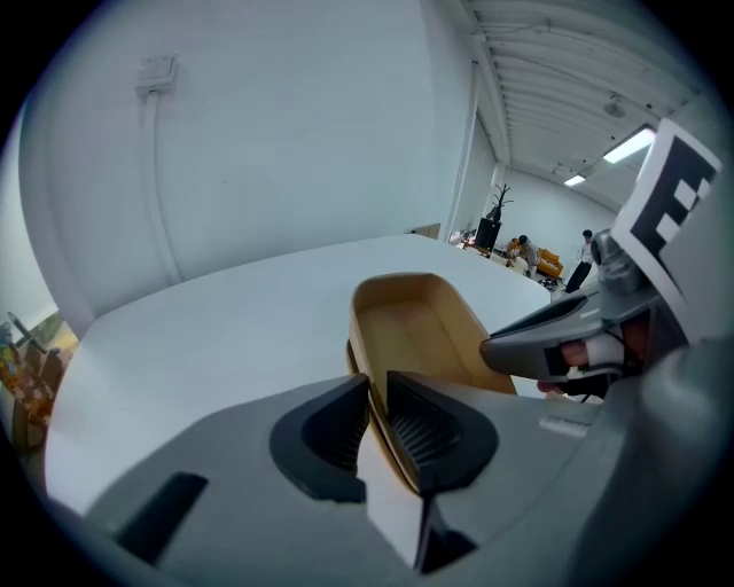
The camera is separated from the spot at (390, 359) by 0.143 metres.
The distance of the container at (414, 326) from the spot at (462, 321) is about 0.047 metres.
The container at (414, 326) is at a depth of 0.161 metres.
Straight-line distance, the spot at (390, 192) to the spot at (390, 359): 0.790 metres.
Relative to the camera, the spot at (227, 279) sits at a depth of 0.321 metres.
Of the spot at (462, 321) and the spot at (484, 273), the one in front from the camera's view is the spot at (462, 321).
